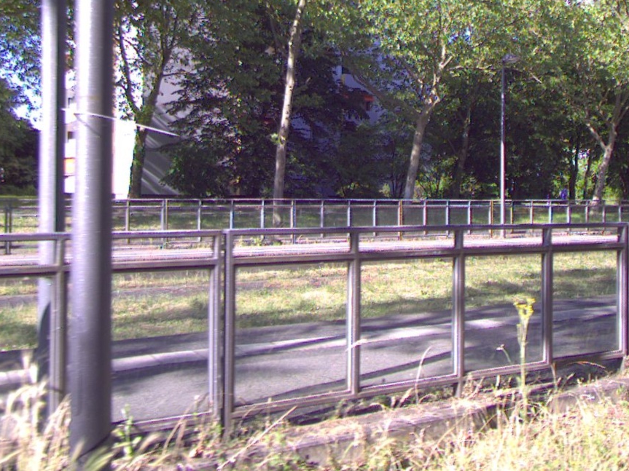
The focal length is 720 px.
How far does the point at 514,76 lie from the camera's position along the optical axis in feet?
142

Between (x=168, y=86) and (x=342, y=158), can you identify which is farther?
(x=168, y=86)

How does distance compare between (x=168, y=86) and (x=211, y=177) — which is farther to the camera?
(x=168, y=86)

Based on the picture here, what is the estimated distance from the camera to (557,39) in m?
35.6

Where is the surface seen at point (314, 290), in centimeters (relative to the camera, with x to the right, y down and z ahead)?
(1, 69, 971)

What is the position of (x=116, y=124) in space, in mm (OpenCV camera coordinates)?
(-13851, -7480, 50153)

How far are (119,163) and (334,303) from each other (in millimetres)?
43654

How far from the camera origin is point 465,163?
4930 cm

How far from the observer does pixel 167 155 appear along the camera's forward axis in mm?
47967

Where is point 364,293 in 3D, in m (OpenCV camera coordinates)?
(0.66, 0.73, 9.54)

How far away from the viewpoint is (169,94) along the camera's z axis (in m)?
47.7

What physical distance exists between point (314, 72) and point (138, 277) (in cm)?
3187

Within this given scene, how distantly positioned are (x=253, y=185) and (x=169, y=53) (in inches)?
347

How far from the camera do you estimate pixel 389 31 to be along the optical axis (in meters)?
29.9

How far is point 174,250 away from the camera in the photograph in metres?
3.25

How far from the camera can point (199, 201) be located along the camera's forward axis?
14.7 m

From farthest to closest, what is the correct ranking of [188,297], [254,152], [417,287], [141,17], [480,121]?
1. [480,121]
2. [254,152]
3. [141,17]
4. [417,287]
5. [188,297]

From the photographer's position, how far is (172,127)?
144ft

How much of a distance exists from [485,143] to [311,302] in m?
43.7

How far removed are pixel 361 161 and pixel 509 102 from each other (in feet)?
34.7

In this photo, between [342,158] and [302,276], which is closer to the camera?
[302,276]

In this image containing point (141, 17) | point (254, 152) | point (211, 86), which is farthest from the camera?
point (211, 86)

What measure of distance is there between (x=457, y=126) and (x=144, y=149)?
22970mm
